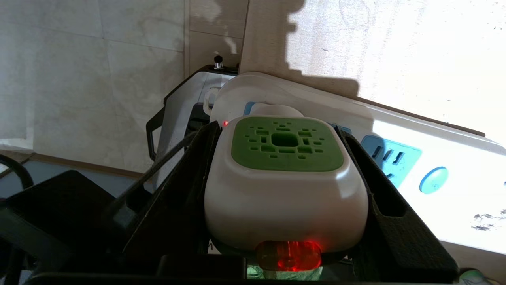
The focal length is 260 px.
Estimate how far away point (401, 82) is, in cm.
15.8
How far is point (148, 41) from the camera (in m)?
1.009
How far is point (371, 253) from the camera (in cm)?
7.3
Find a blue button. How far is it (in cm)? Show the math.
Position in the image: (435, 179)
Edges: (422, 192), (446, 168)
Size in the image = sqrt((446 - 422)^2 + (192 - 168)^2) = 34 px
Actual size: about 2.3 cm
Distance = focal length * actual size / size in the image = 260 * 2.3 / 34 = 17.6 cm
